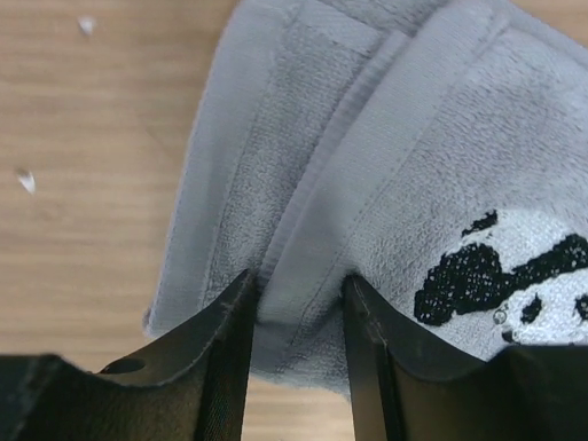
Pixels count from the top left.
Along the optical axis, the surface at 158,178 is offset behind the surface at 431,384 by 90 millimetres.
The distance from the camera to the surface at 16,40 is 129 millimetres.
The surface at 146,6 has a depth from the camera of 124 millimetres.
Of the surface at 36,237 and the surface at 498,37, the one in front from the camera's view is the surface at 498,37.
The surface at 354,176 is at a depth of 136 millimetres.
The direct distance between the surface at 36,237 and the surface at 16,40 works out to 60 millimetres.
